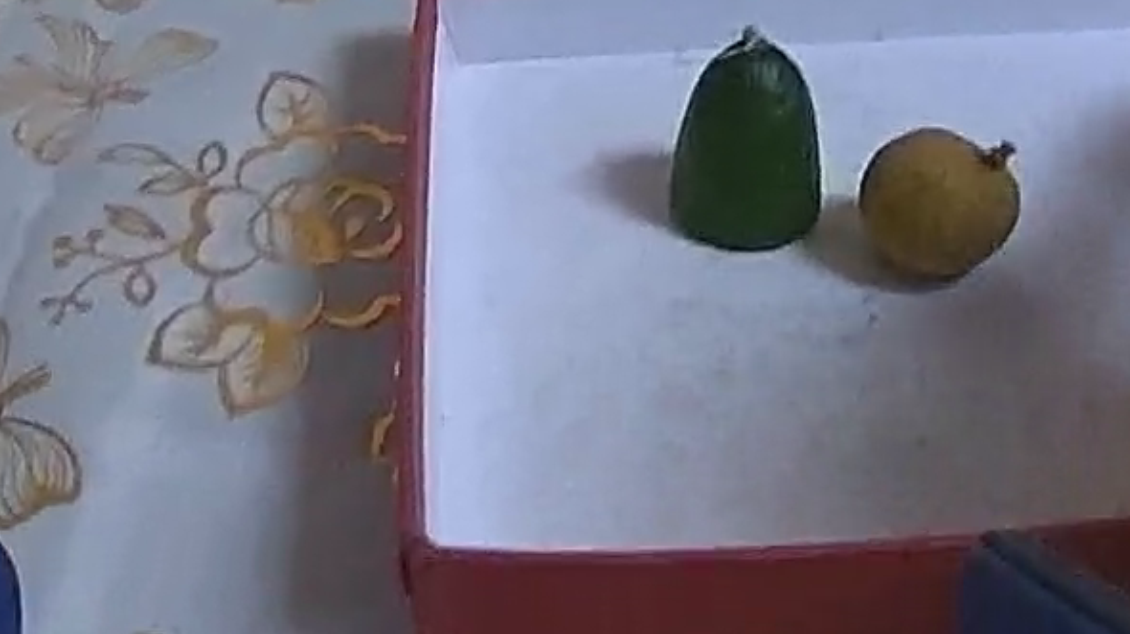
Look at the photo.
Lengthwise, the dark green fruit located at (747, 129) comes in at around 0.04 meters.
